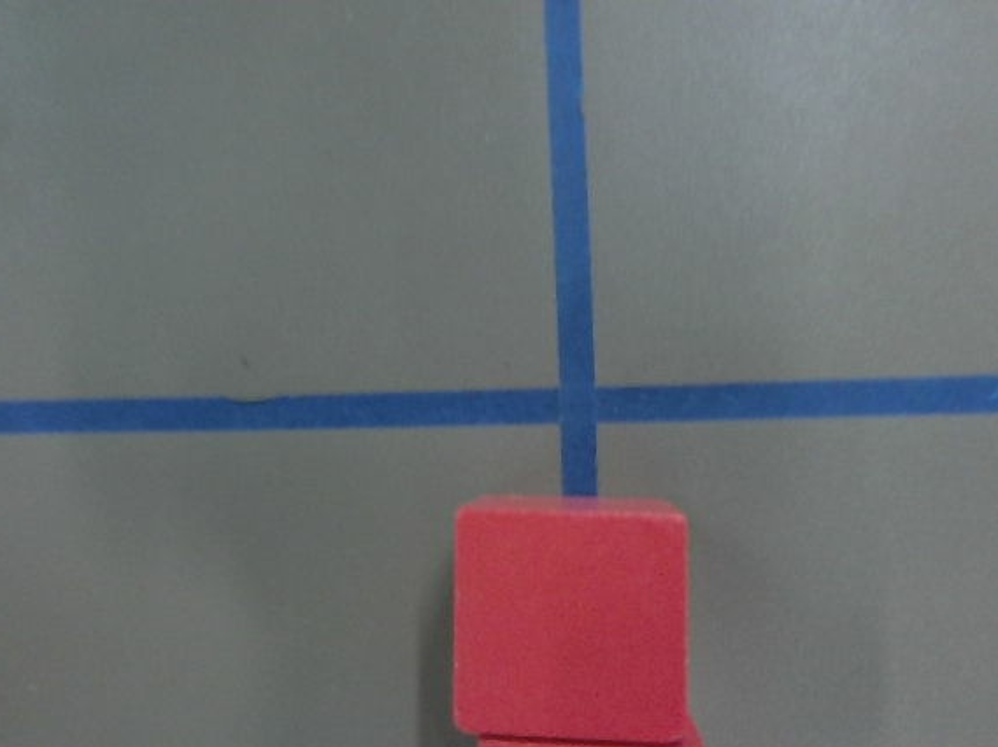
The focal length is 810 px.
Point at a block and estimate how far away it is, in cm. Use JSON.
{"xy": [569, 583], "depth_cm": 17.8}
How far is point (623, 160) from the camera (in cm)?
22.9
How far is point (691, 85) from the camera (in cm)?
22.7
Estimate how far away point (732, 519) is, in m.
0.22
